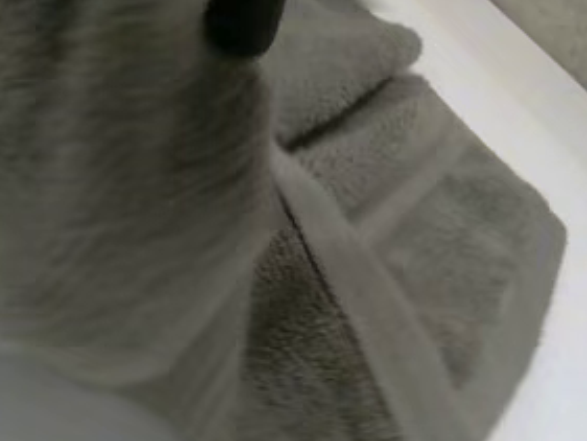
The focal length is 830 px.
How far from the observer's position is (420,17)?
611 millimetres

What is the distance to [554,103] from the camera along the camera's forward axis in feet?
2.09

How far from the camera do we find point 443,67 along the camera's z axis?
1.867 ft

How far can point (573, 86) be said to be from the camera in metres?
0.71

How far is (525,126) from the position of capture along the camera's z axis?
22.28 inches
